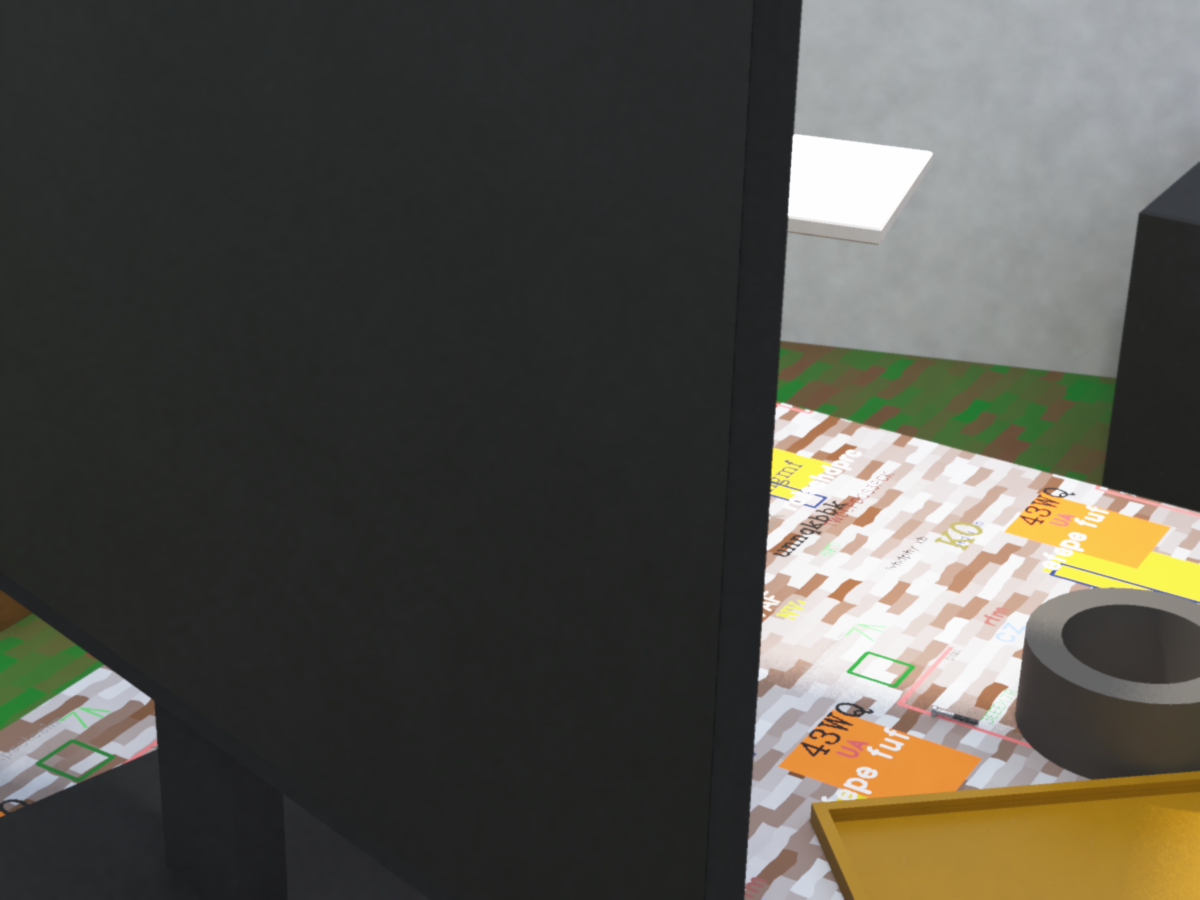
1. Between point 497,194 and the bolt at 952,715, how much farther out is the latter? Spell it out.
forty-six centimetres
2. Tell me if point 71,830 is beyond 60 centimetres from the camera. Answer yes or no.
yes
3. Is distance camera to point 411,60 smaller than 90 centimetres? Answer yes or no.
yes
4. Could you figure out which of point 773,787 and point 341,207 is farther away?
point 773,787
